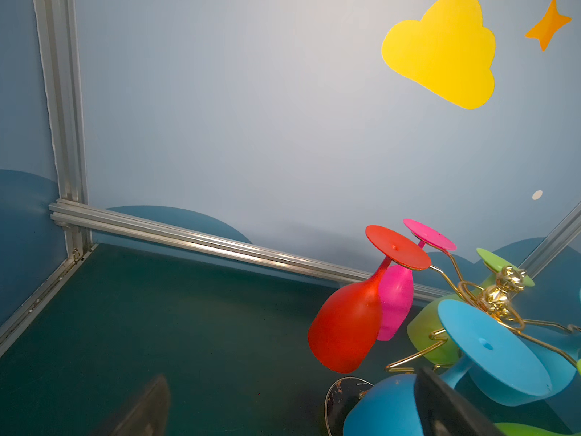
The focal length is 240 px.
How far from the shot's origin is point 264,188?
0.542 meters

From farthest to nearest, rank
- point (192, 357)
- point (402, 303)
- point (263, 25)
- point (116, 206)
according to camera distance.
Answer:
point (116, 206) → point (263, 25) → point (192, 357) → point (402, 303)

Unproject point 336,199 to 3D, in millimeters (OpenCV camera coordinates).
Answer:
(106, -36, 574)

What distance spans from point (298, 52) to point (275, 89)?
0.063 m

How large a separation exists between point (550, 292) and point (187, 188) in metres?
1.004

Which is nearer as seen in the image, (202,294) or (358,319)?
(358,319)

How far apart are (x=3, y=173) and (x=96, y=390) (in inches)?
12.48

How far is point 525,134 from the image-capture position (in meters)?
0.555

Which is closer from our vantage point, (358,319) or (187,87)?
(358,319)

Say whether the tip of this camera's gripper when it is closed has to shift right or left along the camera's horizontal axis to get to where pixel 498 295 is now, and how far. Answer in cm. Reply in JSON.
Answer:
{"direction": "right", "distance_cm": 20.9}

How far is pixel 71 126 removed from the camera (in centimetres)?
44.0

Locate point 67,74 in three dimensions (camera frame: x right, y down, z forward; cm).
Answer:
(-35.2, -21.0, 40.9)

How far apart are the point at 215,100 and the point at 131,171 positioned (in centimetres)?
21.3

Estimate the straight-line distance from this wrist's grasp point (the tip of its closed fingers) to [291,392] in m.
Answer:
0.368

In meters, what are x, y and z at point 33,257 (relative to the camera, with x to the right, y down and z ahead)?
(-0.436, 0.062, 0.410)

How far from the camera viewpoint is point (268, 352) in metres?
0.434

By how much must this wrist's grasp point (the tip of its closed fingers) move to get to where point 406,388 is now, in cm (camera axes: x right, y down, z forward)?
(10.6, 8.4, 12.0)

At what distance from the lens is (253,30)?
0.421m

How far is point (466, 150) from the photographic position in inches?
21.92

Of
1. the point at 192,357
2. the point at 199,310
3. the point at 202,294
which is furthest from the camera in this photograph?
the point at 202,294

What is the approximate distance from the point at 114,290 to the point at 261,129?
0.384 m

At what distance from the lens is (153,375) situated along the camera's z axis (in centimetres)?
33.9

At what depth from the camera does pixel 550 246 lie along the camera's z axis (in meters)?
0.700

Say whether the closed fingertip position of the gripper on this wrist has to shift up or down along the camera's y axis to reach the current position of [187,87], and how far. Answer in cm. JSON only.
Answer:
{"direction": "up", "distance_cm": 26.6}

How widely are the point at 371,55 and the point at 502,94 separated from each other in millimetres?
285

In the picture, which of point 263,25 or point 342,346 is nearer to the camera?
point 342,346

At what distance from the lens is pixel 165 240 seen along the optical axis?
512 mm
